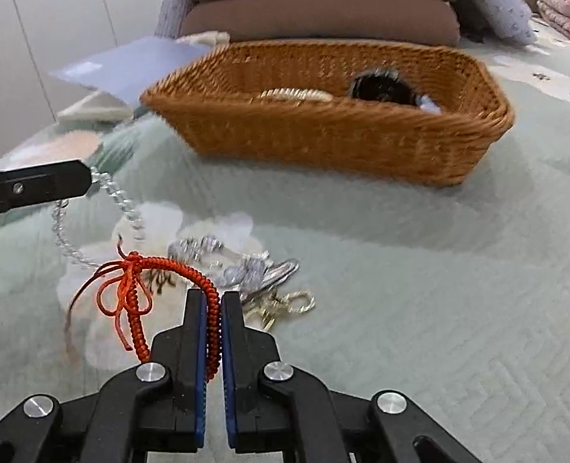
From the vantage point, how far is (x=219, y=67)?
364mm

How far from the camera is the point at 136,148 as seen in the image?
34.0cm

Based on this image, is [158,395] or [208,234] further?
[208,234]

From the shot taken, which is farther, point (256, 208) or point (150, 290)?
point (256, 208)

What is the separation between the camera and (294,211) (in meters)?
0.241

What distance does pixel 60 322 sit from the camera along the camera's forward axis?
0.581ft

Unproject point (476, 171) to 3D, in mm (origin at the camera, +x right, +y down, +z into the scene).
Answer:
(154, -43, 258)

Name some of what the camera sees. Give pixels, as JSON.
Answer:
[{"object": "red braided cord bracelet", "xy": [154, 280]}]

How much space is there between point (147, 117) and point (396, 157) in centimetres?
31.1

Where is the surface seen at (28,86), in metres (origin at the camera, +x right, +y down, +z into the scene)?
(-0.850, -0.492, 0.933)

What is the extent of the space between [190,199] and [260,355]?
0.191 meters

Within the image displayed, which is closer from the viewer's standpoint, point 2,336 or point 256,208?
point 2,336

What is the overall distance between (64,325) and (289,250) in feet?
0.456

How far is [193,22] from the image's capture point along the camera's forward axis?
0.714m

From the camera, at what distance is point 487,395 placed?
0.430ft

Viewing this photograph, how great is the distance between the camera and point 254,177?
0.274 metres

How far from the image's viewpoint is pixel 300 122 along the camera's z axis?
23.5 centimetres
